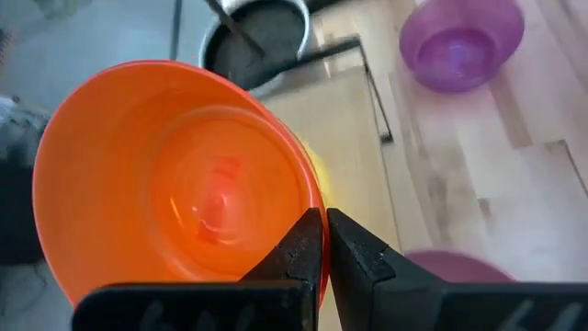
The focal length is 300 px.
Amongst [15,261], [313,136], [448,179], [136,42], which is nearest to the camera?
[313,136]

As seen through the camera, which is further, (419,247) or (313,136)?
(419,247)

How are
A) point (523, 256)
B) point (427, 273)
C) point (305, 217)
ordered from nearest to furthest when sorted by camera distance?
point (427, 273)
point (305, 217)
point (523, 256)

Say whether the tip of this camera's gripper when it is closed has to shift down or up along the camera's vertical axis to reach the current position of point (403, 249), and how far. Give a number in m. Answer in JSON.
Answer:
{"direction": "down", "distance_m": 0.068}

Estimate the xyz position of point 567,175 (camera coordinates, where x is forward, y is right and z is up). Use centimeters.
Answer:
(27.7, 25.5, -0.6)

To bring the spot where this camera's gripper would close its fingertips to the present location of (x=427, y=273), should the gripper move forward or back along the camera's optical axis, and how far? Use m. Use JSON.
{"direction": "back", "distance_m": 0.047}

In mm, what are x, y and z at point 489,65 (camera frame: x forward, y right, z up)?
(330, 216, 115)

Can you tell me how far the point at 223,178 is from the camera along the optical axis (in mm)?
149

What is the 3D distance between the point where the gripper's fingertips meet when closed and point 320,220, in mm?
17

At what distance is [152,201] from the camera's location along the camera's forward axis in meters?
0.158

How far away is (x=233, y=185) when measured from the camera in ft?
0.486

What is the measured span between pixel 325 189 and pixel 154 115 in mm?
124

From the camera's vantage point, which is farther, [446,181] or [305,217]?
[446,181]

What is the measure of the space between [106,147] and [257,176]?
7.3 centimetres

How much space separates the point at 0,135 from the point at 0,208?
1.286 meters

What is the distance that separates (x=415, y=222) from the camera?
0.321 metres

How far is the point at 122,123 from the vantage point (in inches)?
5.36

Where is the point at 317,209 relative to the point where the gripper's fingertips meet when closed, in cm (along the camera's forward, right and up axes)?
(-0.8, -0.3, 0.5)

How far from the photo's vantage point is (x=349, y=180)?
210mm

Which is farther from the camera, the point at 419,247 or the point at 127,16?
the point at 127,16

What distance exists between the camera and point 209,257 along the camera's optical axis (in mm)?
154

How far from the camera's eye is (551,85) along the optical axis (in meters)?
0.303

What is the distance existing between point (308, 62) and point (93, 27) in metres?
3.255

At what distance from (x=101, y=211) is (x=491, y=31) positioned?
41.0 cm

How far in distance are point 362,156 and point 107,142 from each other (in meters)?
0.154

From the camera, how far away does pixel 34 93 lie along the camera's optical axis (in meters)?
2.750

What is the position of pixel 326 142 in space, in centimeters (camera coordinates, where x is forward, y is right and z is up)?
(22.6, 2.3, 1.9)
